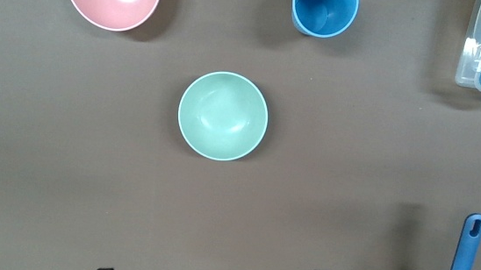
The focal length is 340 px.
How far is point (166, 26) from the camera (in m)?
0.533
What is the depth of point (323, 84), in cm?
55.1
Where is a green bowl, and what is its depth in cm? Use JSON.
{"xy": [223, 109], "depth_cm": 55.3}
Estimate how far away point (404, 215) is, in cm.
60.2
